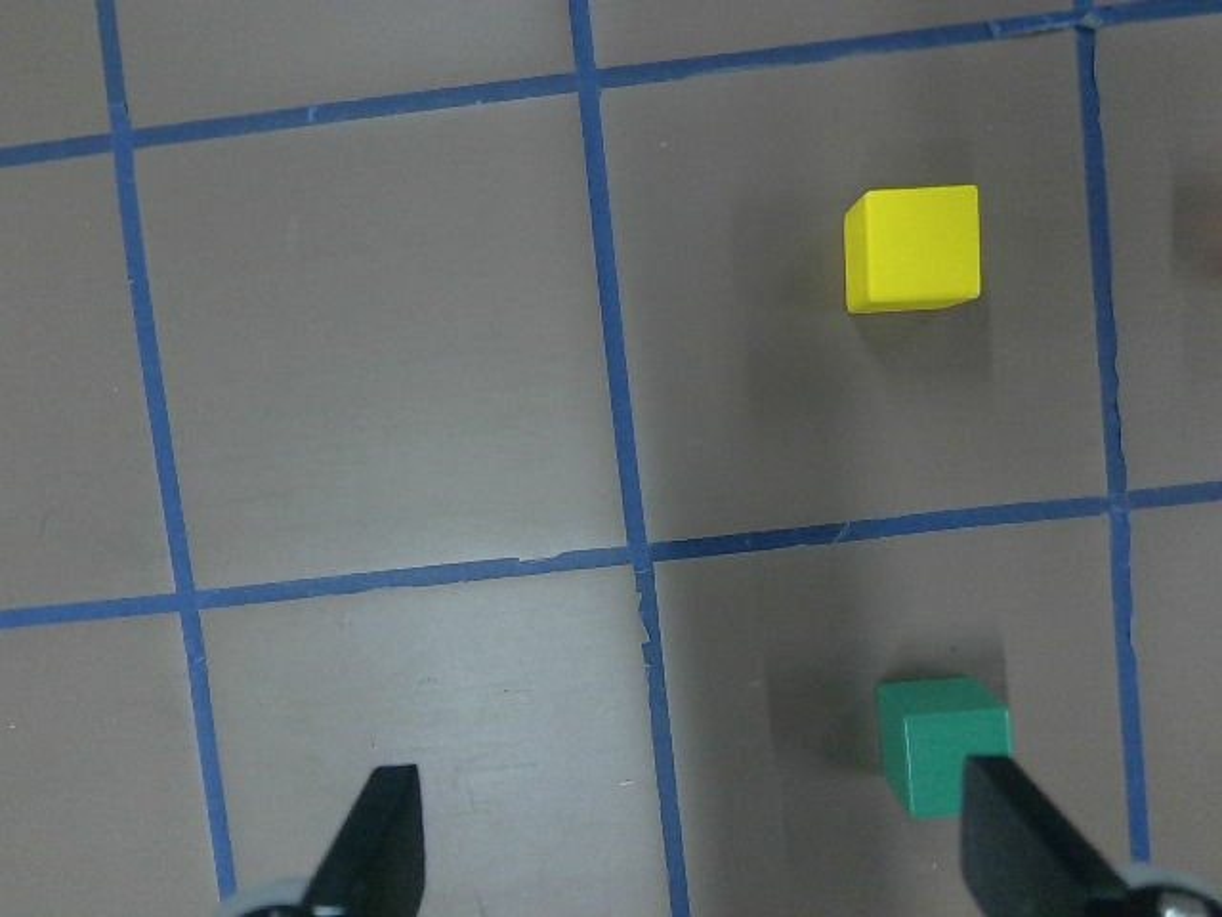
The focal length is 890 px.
[request] What's the minimum gripper opening that fits around the yellow cube seen at x=909, y=237? No need to be exact. Answer in a sentence.
[reply] My estimate is 2 inches.
